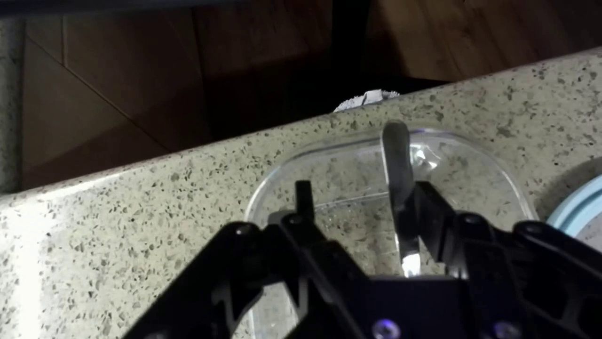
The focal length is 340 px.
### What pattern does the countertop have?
The countertop is pale with small dark speckles.

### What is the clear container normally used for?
Holding or storing things

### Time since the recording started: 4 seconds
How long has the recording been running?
The recording has been running for 4 seconds.

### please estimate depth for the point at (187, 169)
Along the camera's viewing axis, the point at (187, 169) is 231 millimeters out.

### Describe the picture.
A black robotic gripper holds a shiny metal object over a clear plastic container on a speckled countertop.

